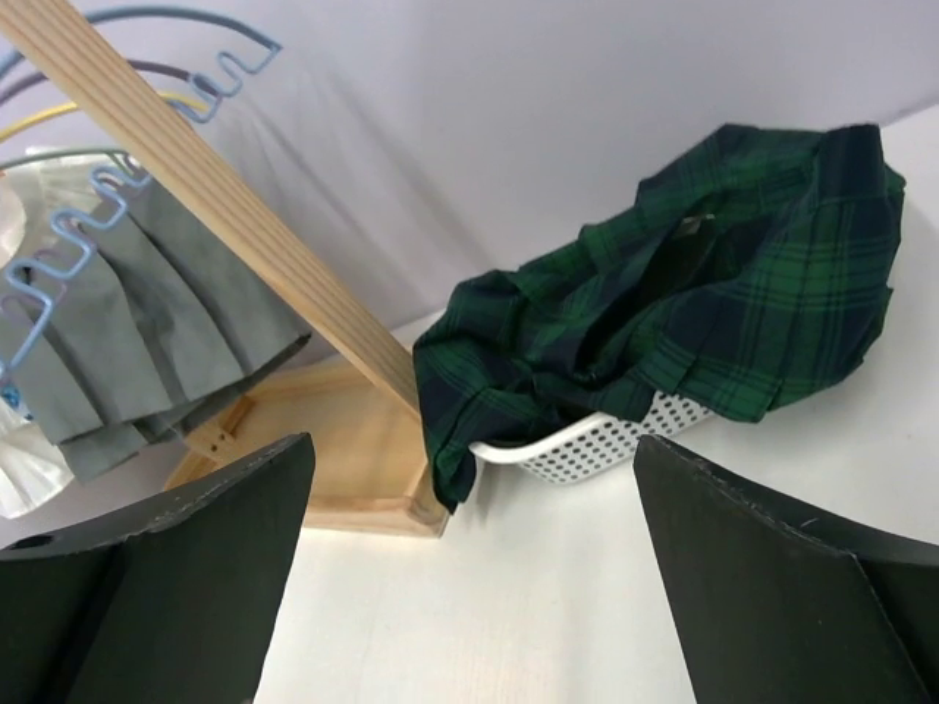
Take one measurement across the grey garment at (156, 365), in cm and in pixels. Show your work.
Actual size ≈ 20.1 cm
Opposite edges: (72, 284), (209, 417)
Apparent size = √((209 - 72)² + (417 - 284)²) = 191 px
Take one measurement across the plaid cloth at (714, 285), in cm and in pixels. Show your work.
Actual size ≈ 37.8 cm
Opposite edges: (425, 425), (902, 196)
Apparent size = √((902 - 425)² + (425 - 196)²) = 529 px
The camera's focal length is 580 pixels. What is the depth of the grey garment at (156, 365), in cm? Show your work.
Depth = focal length × actual size / apparent size = 580 × 20.1 / 191 = 61.0 cm
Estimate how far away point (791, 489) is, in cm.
41.1
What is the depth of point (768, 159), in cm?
47.3
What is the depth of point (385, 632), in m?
0.537
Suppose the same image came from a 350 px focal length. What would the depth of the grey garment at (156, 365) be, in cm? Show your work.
Depth = focal length × actual size / apparent size = 350 × 20.1 / 191 = 36.8 cm
